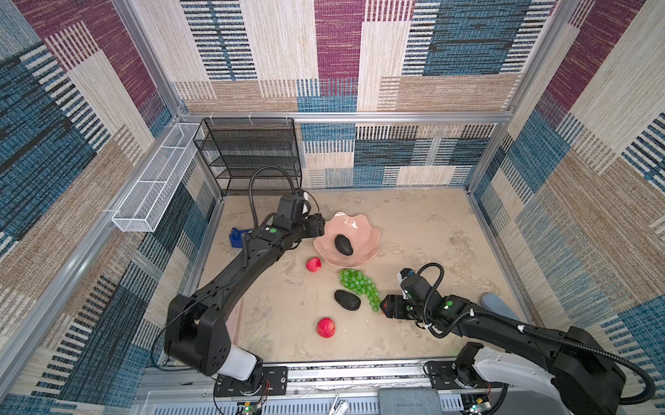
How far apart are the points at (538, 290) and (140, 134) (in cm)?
134.8
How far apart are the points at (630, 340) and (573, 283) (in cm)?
16.8
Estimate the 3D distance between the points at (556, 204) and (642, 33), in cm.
42.0
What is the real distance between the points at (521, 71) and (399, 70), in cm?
40.7
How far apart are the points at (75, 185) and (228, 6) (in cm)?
59.1
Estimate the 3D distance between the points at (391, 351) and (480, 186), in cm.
83.8
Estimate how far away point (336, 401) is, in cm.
69.8
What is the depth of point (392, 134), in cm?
106.2
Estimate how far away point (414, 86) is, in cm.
90.1
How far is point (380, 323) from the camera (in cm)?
85.2
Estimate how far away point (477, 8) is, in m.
0.73
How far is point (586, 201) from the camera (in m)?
0.69
